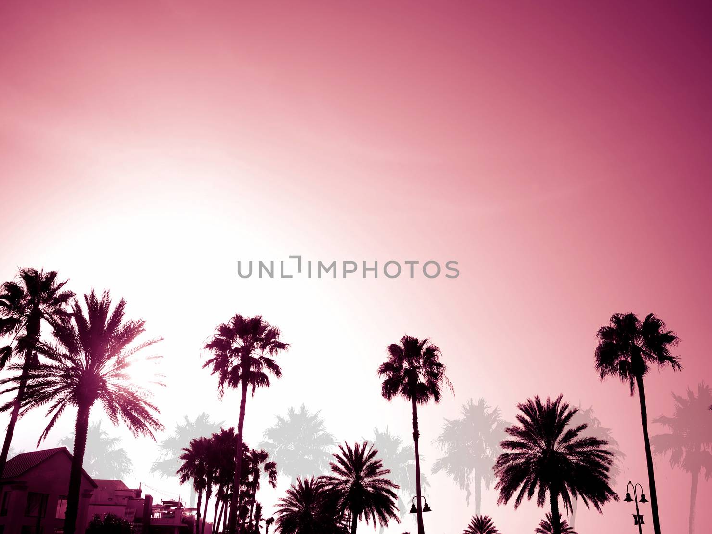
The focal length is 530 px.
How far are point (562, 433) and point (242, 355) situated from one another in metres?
28.9

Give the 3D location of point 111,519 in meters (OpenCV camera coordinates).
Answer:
(-19.50, 20.14, 42.12)

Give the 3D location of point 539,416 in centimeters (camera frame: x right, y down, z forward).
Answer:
(1428, 1169, 4188)

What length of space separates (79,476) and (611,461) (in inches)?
1398

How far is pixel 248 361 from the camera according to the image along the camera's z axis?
3855 centimetres

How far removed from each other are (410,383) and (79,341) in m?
24.2

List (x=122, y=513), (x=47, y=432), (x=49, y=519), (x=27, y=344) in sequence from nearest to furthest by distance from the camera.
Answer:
(x=47, y=432), (x=27, y=344), (x=49, y=519), (x=122, y=513)

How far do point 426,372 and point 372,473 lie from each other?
975 centimetres

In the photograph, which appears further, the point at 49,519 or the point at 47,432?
the point at 49,519

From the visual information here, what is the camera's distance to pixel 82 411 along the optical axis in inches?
1042

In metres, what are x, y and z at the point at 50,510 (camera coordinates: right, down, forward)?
(-24.53, 19.55, 42.44)

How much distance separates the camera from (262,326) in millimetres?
39724

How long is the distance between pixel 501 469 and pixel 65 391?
104 ft

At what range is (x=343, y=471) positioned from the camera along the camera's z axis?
4427 cm

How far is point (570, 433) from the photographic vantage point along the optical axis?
41.0 m

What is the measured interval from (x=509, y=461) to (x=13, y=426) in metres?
35.5

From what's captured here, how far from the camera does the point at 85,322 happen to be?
27362 mm

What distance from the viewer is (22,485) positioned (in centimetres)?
4061

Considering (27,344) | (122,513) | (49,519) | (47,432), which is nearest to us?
(47,432)

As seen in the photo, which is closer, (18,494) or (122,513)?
(18,494)

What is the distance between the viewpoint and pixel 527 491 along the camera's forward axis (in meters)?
40.3

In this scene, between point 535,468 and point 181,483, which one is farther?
point 181,483

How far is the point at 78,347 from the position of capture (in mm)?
27046
